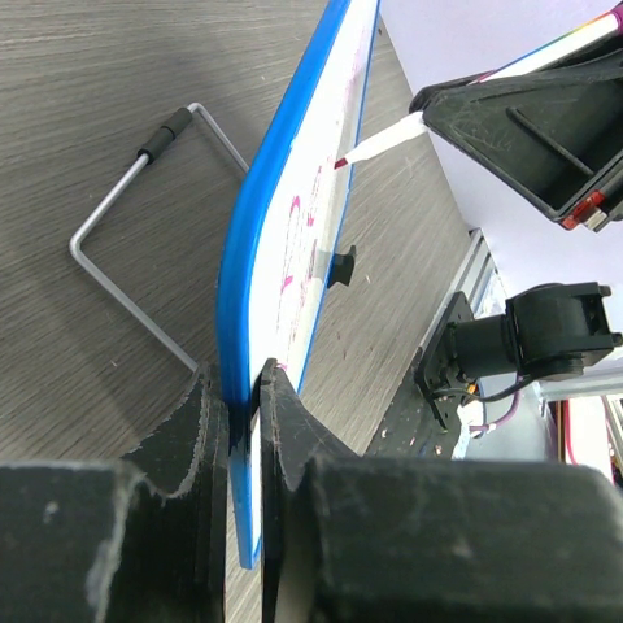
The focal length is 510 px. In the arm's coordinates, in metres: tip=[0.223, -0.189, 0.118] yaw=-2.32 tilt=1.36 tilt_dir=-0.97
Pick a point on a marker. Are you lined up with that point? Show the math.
Marker: at (613, 26)
Spot straight below the gripper: (60, 424)
Gap right in the picture: about 0.112 m
Gap up in the picture: about 0.153 m
Picture right, in the arm's axes = (cos(yaw), sin(yaw)) = (cos(-2.32), sin(-2.32)) = (-0.681, -0.732)
Picture up, in the arm's axes = (-sin(yaw), cos(yaw)) = (0.732, -0.681)
Move = gap right * picture right + gap up * picture up = 0.112 * (-0.681, -0.732) + 0.153 * (0.732, -0.681) = (0.036, -0.186) m
Target = tip + move = (0.223, -0.189) + (0.036, -0.186) = (0.259, -0.375) m
Distance to move = sqrt(0.036^2 + (-0.186)^2) = 0.189 m
Lined up (within 0.02 m)? 0.189 >= 0.02, so no
